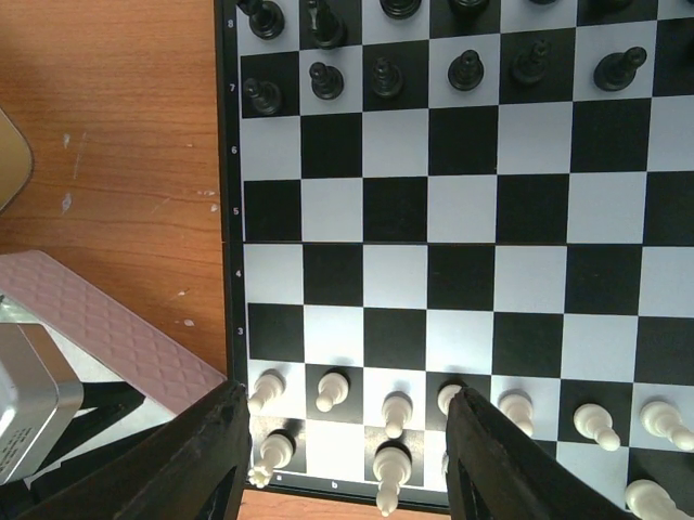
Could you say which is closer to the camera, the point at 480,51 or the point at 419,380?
the point at 480,51

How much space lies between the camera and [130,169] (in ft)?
0.83

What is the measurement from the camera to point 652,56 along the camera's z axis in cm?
17.9

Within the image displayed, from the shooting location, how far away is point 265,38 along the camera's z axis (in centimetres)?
20.9

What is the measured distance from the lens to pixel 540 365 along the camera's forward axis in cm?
20.1

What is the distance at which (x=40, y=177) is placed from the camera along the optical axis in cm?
26.5

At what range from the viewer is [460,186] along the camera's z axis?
0.657 feet

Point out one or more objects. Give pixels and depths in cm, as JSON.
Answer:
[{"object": "board", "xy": [347, 395], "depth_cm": 22.2}]

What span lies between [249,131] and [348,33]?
0.07 m

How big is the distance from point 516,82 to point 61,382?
0.22m

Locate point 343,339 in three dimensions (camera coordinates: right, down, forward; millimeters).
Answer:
(-2, 42, 219)

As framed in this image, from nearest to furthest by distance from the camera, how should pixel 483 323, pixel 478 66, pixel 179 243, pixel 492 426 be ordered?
pixel 492 426
pixel 478 66
pixel 483 323
pixel 179 243

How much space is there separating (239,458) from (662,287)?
19.4 centimetres

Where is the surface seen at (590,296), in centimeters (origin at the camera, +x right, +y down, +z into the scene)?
(11.2, 1.8, 19.4)

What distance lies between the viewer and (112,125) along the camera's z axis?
251mm

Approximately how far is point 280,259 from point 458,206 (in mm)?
93

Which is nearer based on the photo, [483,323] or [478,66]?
[478,66]

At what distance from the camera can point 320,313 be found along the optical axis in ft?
0.72
